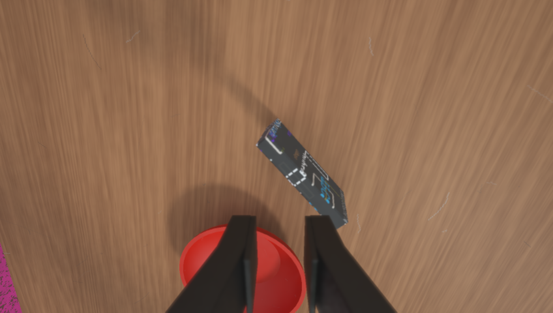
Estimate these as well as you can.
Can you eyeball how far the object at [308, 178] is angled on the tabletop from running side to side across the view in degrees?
48°
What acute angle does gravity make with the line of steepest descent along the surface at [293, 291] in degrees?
36°
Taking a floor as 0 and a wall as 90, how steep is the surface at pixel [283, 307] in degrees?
62°
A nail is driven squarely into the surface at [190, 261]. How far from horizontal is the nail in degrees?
30°
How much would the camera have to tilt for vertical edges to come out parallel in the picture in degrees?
66°
